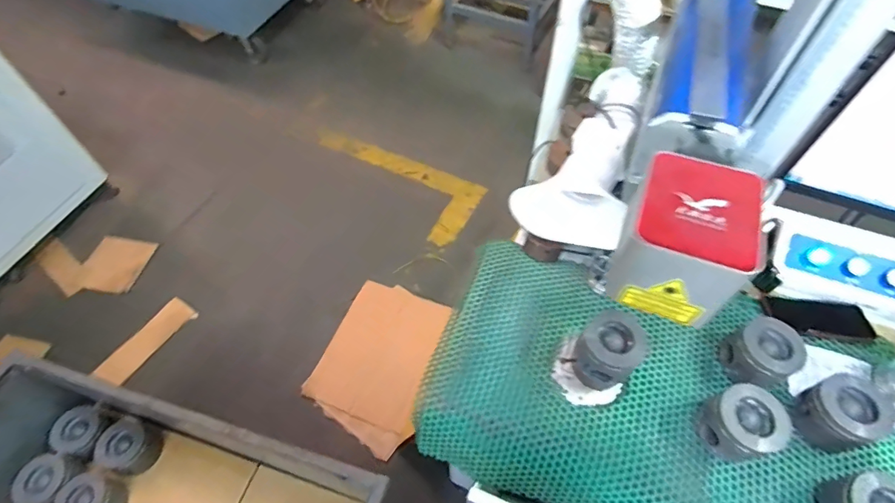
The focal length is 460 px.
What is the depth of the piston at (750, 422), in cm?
64.0
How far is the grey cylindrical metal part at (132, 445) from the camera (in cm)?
93.7
